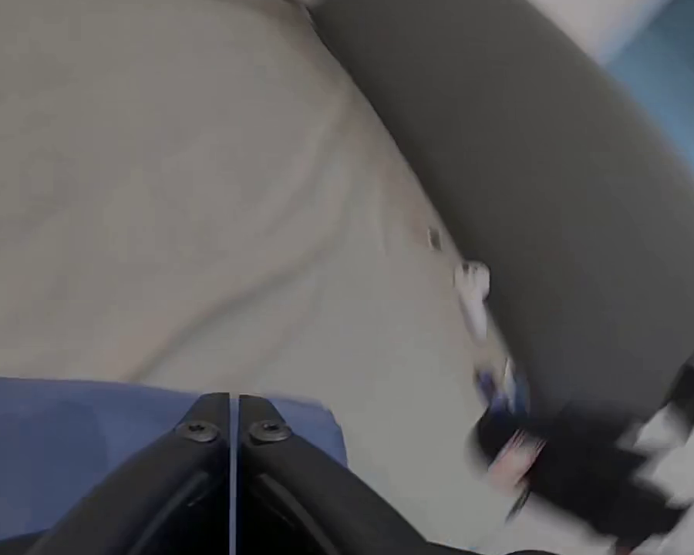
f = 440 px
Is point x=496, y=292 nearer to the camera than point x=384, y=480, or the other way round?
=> point x=384, y=480
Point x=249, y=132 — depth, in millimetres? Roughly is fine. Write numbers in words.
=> five hundred twenty-five millimetres
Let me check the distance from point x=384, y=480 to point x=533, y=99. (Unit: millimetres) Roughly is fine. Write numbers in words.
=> eight hundred fifteen millimetres
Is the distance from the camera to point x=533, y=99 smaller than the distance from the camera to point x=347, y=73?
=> yes
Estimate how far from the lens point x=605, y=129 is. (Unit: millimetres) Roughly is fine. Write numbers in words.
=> seven hundred sixty-six millimetres
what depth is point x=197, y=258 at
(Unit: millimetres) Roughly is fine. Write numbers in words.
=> three hundred forty-four millimetres
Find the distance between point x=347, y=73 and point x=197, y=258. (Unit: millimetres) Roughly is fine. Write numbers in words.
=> one thousand four millimetres
